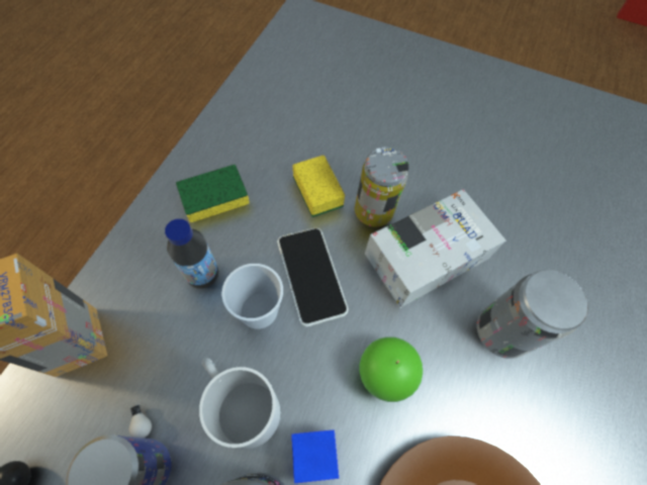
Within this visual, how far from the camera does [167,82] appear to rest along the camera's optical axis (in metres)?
1.918

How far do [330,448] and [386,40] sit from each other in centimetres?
77.1

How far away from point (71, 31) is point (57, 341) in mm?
2154

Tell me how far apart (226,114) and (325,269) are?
353 mm

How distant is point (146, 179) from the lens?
5.497 ft

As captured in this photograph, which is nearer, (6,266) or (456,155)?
(6,266)

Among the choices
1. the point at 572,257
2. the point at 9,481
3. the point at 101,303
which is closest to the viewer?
the point at 9,481

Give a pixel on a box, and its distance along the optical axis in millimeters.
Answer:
(44, 321), 428 millimeters

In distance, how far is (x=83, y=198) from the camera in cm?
162.4

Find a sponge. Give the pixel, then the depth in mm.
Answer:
[212,193], 650 mm

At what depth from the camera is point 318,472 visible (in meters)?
0.467

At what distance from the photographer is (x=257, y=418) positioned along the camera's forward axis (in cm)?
53.1

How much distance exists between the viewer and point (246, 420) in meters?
0.530

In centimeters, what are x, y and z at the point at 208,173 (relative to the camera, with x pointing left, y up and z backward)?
(18.2, 11.0, -66.7)

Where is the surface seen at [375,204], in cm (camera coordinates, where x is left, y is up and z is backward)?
(-7.5, 5.5, -60.6)

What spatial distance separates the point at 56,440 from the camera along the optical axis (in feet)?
1.689

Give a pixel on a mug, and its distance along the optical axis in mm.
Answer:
[239,407], 536 mm

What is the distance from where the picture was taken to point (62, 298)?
491 mm

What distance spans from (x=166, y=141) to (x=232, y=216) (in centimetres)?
127.1

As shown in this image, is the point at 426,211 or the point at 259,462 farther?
the point at 426,211
